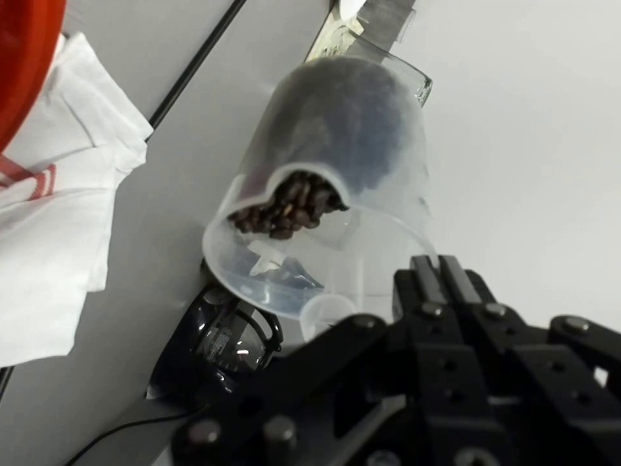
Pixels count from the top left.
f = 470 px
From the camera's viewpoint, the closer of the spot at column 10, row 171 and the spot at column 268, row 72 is the spot at column 10, row 171.
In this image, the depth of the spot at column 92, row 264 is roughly 42.8 centimetres.
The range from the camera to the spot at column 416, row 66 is 110.9 centimetres.
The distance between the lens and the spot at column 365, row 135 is 17.0 centimetres.
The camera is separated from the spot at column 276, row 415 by 9.0 centimetres.
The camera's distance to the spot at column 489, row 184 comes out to 111.1 centimetres.
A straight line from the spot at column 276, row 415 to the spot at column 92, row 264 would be 38.4 centimetres long.
